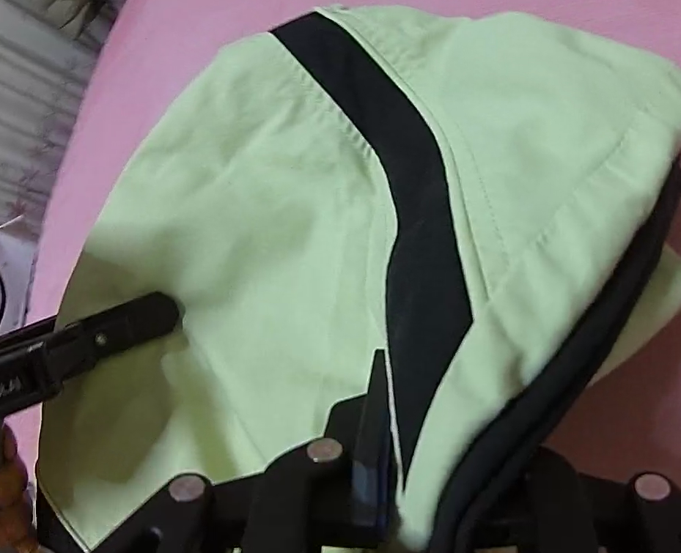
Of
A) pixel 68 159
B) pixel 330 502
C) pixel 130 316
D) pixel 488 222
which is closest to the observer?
pixel 330 502

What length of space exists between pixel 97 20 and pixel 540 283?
7.345ft

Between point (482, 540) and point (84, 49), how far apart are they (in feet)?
7.589

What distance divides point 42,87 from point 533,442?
220.5 centimetres

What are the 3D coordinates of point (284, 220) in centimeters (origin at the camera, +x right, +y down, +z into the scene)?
(-2.9, -2.9, 23.1)

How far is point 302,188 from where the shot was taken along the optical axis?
229 mm

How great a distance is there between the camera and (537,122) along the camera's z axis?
0.131m

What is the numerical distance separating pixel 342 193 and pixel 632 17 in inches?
7.43

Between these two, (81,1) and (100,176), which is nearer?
(100,176)

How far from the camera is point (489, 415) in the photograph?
0.082 m

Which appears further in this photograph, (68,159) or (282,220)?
(68,159)

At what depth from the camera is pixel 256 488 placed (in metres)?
0.075

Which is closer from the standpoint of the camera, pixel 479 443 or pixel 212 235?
pixel 479 443

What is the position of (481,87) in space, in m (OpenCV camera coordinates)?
(0.052, -0.072, 0.153)

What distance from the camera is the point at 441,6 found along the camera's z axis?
0.275m

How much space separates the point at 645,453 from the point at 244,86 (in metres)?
0.274

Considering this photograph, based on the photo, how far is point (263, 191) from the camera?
23.5 centimetres

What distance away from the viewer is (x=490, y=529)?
0.070 meters

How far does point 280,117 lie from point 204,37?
1.440 feet

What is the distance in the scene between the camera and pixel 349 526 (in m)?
0.073

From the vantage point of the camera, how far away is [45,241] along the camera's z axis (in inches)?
36.29

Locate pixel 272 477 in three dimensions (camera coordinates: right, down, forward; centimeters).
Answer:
(-1.4, 3.7, 7.8)

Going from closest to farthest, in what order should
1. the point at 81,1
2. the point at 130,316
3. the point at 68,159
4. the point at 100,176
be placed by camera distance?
the point at 130,316, the point at 100,176, the point at 68,159, the point at 81,1
